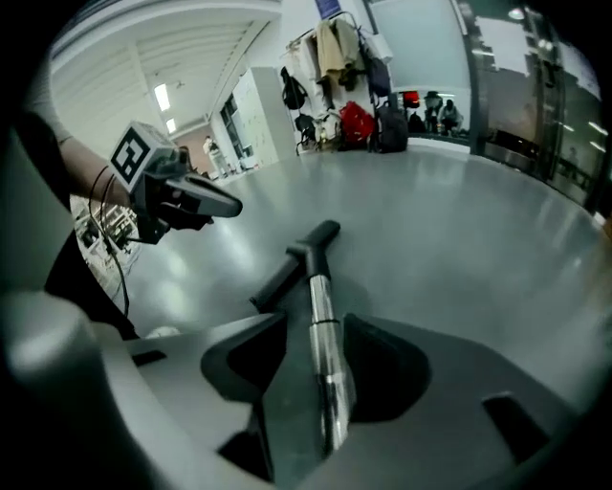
What's the z-distance of point column 426, row 230 from the camera? Answer in m. Answer in JSON.
=> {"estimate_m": 0.297}
Identify whichever of point column 293, row 168 and point column 413, row 259 lies farther from the camera. Answer in JSON.
=> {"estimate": "point column 293, row 168"}
the depth at point column 211, row 195? Answer in m. Answer in JSON.
=> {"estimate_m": 0.161}
whats closer to the camera point column 372, row 121 or point column 391, row 124
Answer in JSON.
=> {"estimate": "point column 391, row 124"}
Camera-to-point column 354, row 117 range? Answer in m. Answer in JSON.
=> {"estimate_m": 0.997}
What is the Euclidean distance between point column 413, row 259 and point column 354, row 117? Answer in m. Answer in JSON.
=> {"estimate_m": 1.384}
